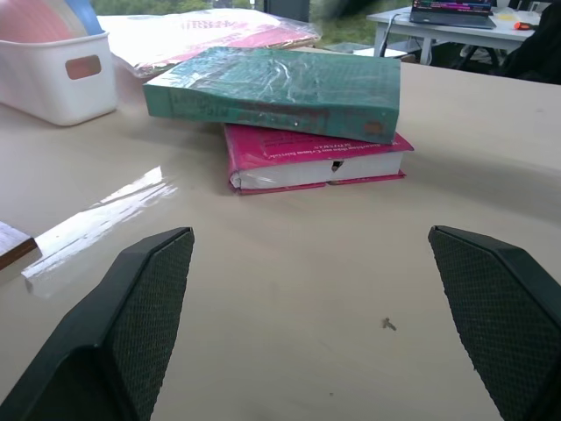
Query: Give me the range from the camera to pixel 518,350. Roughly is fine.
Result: 7 centimeters
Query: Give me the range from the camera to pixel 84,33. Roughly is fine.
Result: 38 centimeters
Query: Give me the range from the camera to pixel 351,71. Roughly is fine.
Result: 35 centimeters
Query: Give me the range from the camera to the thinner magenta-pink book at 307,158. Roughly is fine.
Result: 27 centimeters
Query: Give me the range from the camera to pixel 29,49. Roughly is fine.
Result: 34 centimeters
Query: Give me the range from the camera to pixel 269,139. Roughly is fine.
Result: 29 centimeters
